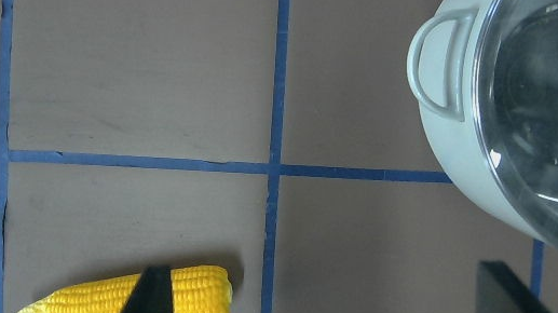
- To line the hand up with the lid, how far left or right, and how far up or down? Tell me briefly.
- Needs 7.9 inches to the right and 2.2 inches up to point at the lid.
- How far ahead along the tool axis is the lid from the TCP? Tell me briefly.
- 9.5 inches in the pointing direction.
